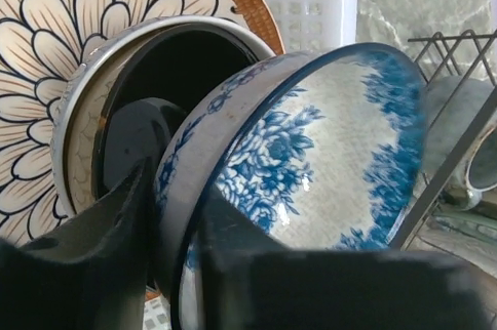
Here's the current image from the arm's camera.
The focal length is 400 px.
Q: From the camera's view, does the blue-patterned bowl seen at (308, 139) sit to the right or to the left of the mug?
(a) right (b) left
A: b
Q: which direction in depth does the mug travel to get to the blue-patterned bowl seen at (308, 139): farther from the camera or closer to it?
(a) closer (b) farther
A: a
